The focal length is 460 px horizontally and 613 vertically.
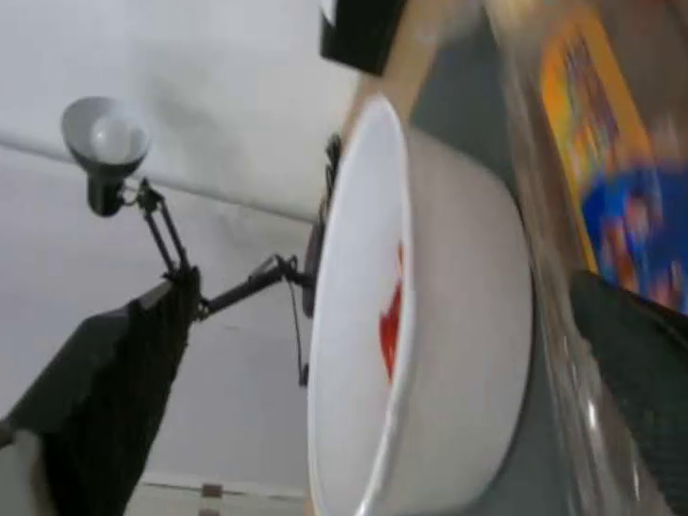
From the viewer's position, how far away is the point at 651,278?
0.610 ft

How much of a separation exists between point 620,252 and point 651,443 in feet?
0.417

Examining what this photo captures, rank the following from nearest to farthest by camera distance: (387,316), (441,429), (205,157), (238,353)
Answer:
(441,429), (387,316), (205,157), (238,353)

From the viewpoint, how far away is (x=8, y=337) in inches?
39.58

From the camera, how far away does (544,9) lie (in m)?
0.261

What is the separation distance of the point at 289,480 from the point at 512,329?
1.006 m

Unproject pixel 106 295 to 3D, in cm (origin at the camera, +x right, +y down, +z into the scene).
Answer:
(-55.2, 6.5, 106.9)

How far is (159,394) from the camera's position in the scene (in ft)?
0.351

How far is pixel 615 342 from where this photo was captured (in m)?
0.104

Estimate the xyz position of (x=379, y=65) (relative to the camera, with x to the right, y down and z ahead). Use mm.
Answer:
(50, -205, 660)

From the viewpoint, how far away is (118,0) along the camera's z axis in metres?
0.756

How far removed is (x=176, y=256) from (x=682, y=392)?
958 mm

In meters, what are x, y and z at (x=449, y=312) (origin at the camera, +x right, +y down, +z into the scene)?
(0.055, 0.021, 0.238)

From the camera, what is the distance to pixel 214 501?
3.666 ft

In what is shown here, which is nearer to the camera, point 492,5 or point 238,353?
point 492,5

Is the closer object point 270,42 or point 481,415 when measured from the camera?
point 481,415

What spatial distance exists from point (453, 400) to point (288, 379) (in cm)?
109.3

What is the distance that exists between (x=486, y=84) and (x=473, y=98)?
20 millimetres

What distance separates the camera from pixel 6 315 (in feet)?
3.307

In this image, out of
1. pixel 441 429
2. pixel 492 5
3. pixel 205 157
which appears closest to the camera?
pixel 441 429

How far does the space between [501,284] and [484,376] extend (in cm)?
4.1

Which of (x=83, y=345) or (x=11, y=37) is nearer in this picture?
(x=83, y=345)

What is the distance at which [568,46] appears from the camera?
0.250 metres
